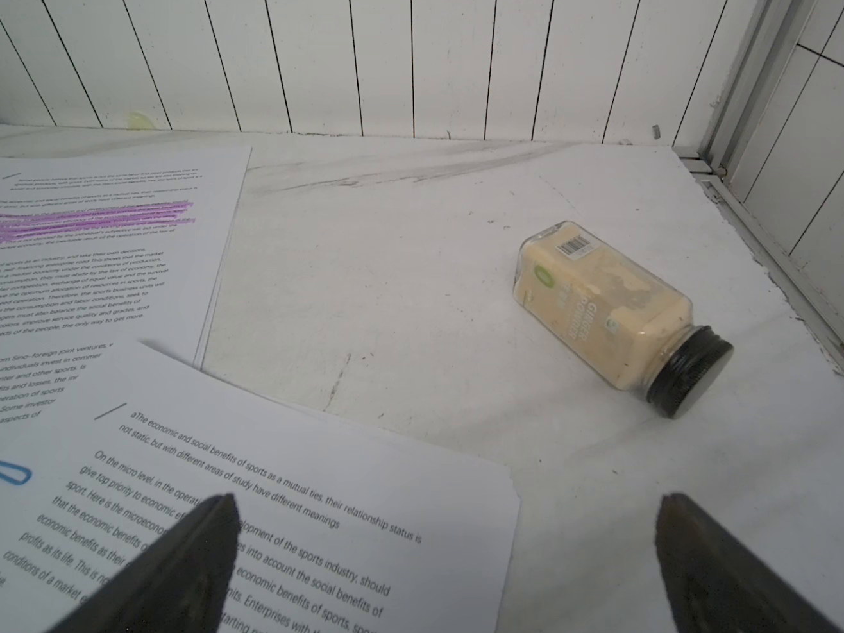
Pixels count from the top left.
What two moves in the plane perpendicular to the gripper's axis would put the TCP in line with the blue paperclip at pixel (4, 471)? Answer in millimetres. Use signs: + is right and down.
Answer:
(-191, 66)
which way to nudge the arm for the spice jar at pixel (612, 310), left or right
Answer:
right
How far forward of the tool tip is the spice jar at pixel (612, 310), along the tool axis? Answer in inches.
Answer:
4.4
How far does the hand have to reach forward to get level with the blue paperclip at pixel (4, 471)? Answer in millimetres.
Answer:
67
